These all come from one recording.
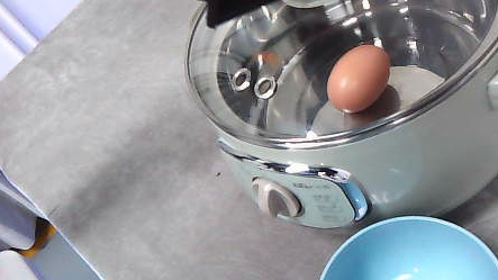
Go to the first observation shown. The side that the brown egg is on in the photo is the right.
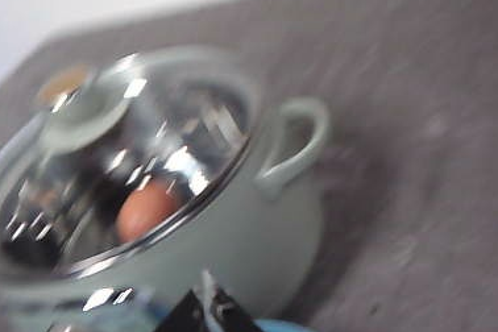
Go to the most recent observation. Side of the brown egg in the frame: left.
